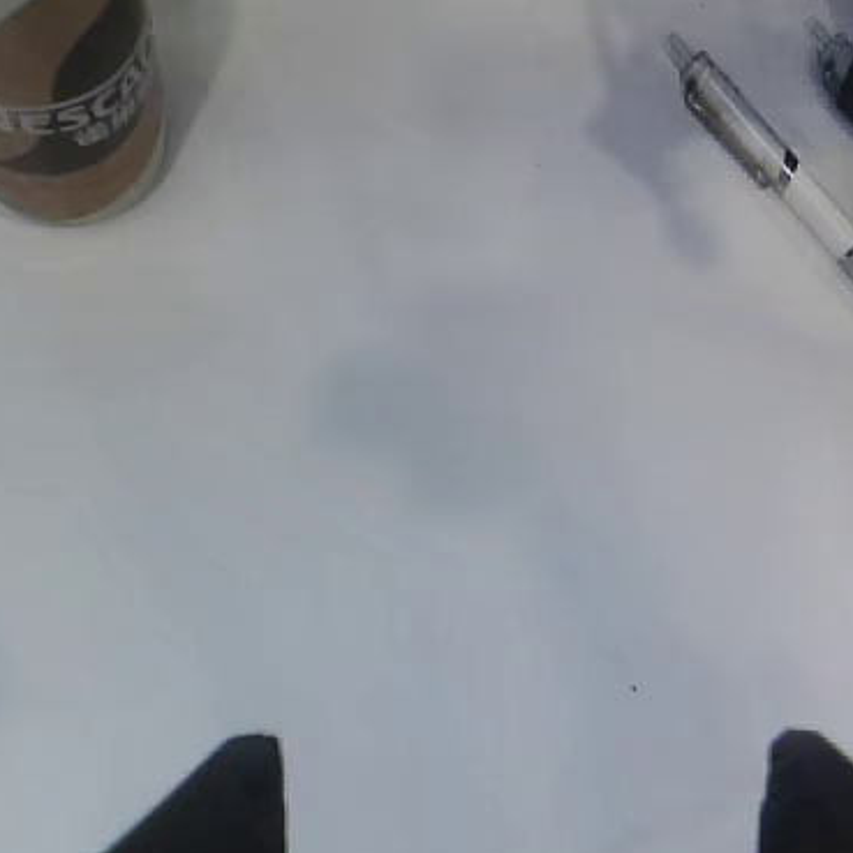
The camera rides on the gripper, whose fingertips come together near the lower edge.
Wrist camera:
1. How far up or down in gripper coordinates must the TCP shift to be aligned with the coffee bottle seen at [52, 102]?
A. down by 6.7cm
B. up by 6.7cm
B.
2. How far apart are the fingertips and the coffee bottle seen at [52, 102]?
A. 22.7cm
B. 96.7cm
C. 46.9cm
A.
